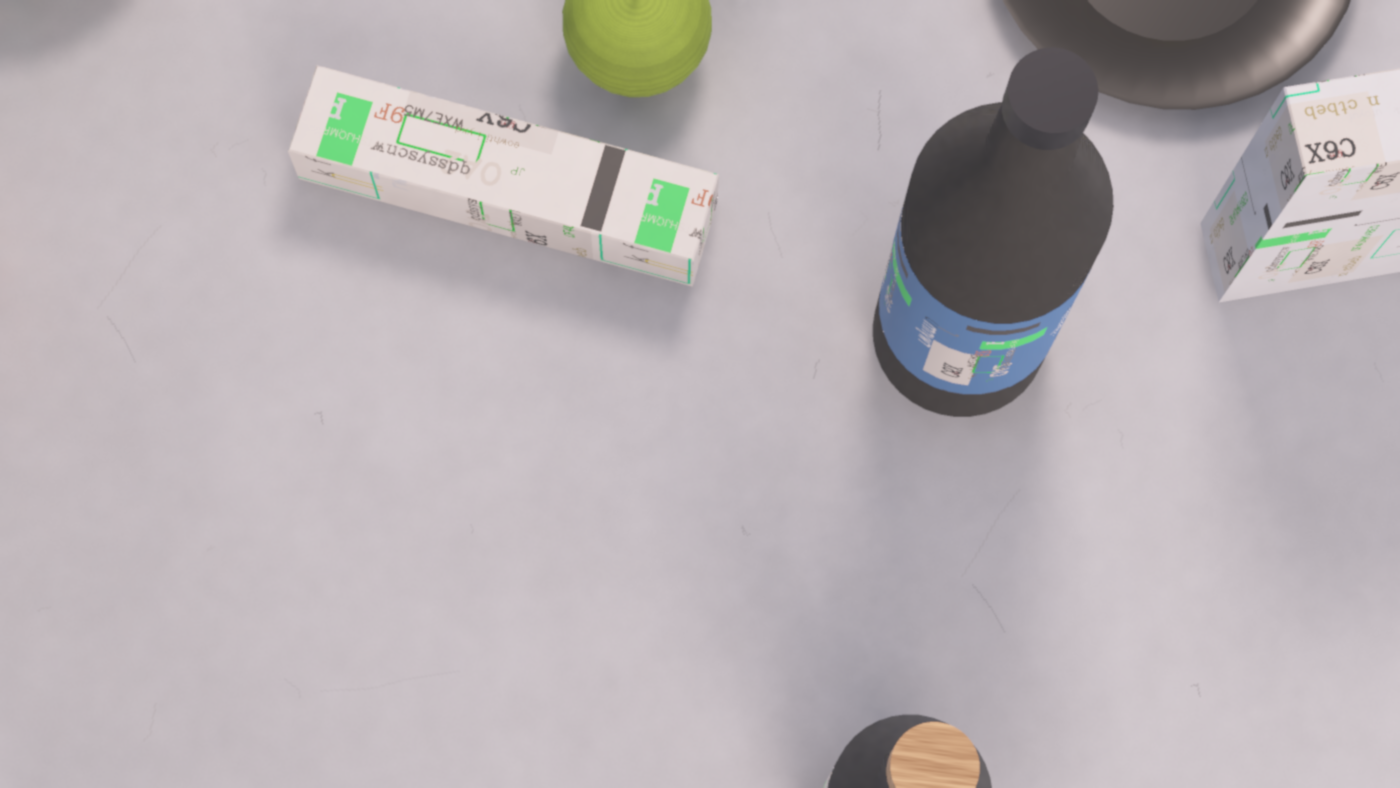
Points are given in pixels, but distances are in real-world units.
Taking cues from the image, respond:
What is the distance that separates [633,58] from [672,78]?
0.023 m

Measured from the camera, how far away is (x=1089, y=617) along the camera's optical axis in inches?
46.57

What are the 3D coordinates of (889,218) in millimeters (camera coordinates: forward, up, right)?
(1225, 77, 83)

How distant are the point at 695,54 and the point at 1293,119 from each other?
0.891 feet

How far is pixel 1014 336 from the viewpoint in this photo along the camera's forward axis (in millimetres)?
1078

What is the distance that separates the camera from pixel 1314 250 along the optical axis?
1159 mm

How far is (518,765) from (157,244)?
27.8 centimetres

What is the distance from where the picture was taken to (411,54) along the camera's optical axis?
124.1cm

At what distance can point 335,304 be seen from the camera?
1.213 metres

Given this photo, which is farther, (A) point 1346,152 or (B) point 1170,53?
(B) point 1170,53

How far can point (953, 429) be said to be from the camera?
47.33 inches

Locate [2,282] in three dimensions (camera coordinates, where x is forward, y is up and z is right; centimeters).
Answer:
(121.3, 4.8, -30.3)

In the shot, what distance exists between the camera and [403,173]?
46.70 inches

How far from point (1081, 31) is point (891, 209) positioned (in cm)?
11.7

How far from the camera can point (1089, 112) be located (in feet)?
3.016

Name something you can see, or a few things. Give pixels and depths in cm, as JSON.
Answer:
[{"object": "box", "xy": [504, 175], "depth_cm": 118.7}]

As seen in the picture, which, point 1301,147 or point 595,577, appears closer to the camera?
point 1301,147
